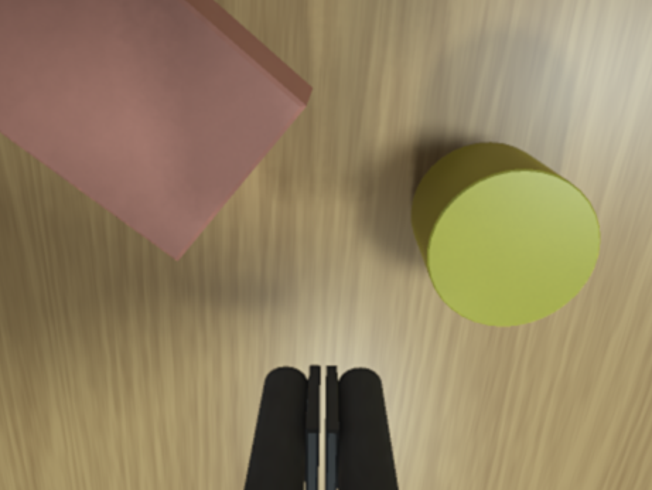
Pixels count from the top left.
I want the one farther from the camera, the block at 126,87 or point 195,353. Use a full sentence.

Comparing how far the block at 126,87 and point 195,353 are from the camera, the farther is point 195,353.

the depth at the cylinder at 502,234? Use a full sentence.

The range from the camera to the cylinder at 502,234 is 10.0 centimetres.

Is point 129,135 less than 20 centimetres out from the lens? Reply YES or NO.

YES.

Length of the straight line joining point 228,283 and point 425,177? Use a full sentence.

The estimated distance from point 425,177 to point 228,283 is 5.5 centimetres.

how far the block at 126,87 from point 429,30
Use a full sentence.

As the crow flies, the block at 126,87 to point 429,30 is 6.2 centimetres.

